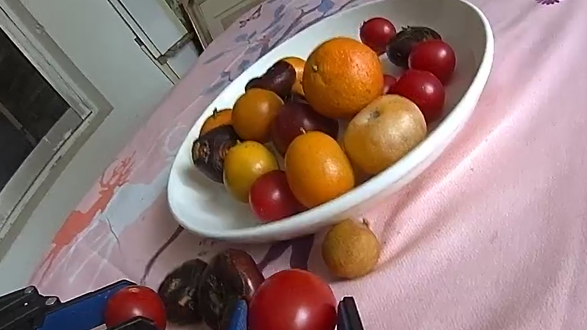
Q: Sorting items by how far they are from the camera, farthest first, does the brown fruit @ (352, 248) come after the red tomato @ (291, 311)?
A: No
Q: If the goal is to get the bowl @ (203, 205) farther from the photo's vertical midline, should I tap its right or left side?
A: Right
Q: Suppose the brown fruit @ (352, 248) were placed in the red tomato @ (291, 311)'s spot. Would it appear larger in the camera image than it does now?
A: Yes
